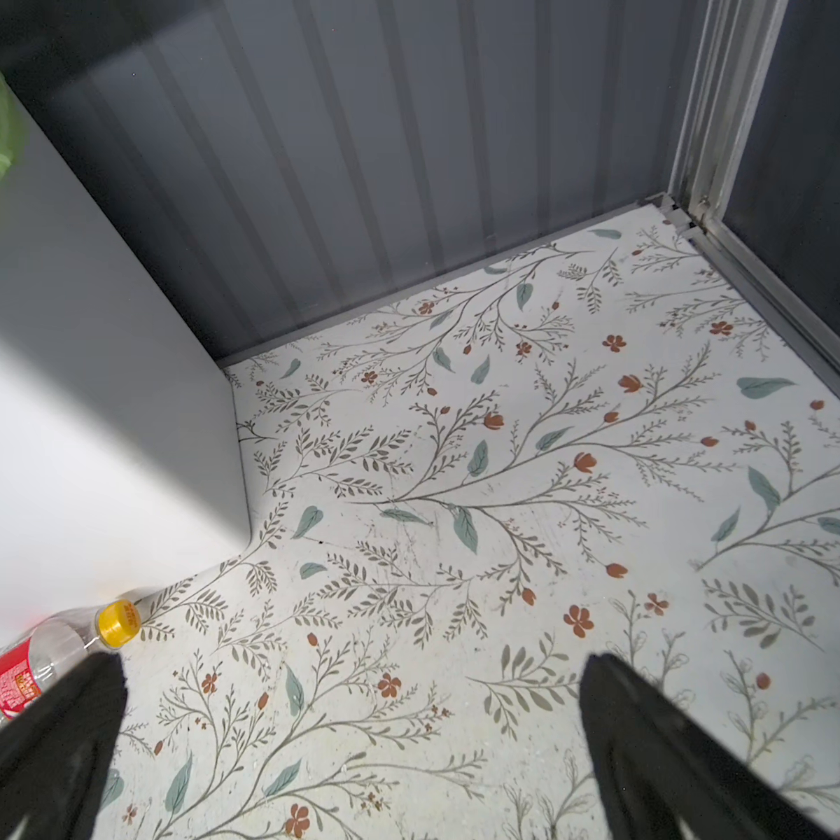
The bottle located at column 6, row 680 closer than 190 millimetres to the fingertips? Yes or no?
No.
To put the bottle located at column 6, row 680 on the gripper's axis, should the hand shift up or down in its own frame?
Down.
